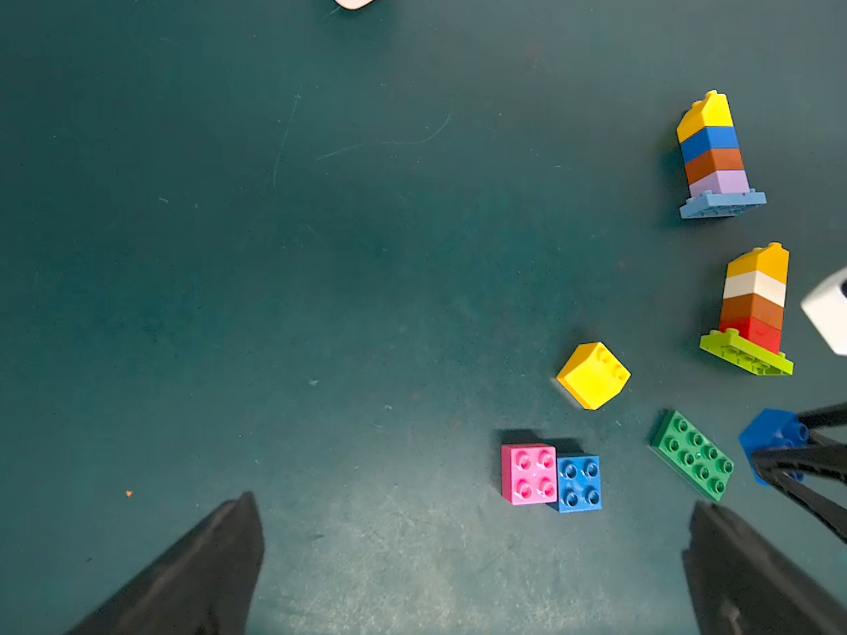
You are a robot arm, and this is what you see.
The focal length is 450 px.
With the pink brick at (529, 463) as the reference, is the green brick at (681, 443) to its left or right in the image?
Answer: Right.
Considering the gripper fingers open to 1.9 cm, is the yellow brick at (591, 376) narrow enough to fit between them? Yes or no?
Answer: No.
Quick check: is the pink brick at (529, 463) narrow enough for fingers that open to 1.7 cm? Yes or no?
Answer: No.
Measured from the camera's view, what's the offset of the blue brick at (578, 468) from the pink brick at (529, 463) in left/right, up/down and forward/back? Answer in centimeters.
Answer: Right: 3.5 cm, down: 0.9 cm, forward: 1.3 cm.
